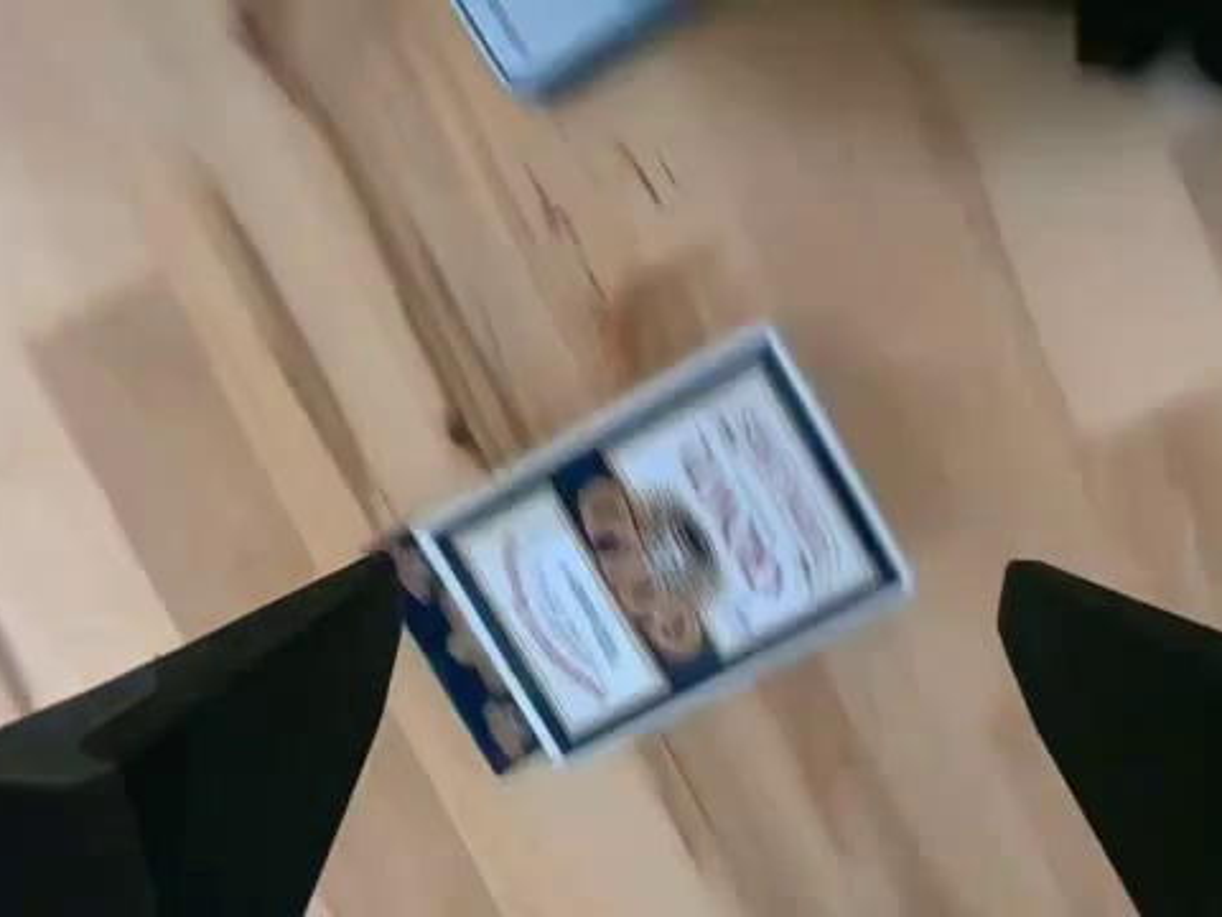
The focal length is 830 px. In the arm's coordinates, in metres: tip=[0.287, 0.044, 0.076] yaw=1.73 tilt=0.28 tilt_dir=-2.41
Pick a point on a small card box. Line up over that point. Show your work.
Small card box: at (647, 541)
Where the gripper would land: (727, 509)
Offset right in the picture ~ -0.016 m
Offset up in the picture ~ -0.007 m
Picture right, in the arm's axes = (cos(yaw), sin(yaw)) = (cos(1.73), sin(1.73)) = (-0.159, 0.987)
Picture up, in the arm's axes = (-sin(yaw), cos(yaw)) = (-0.987, -0.159)
Move = offset right * picture right + offset up * picture up = -0.016 * (-0.159, 0.987) + (-0.007) * (-0.987, -0.159) = (0.009, -0.015) m
Goal = tip + move = (0.287, 0.044) + (0.009, -0.015) = (0.296, 0.029) m
Length of the move = sqrt(0.009**2 + (-0.015)**2) = 0.017 m
Lined up before the move (within 0.02 m)? 0.017 < 0.02, so yes
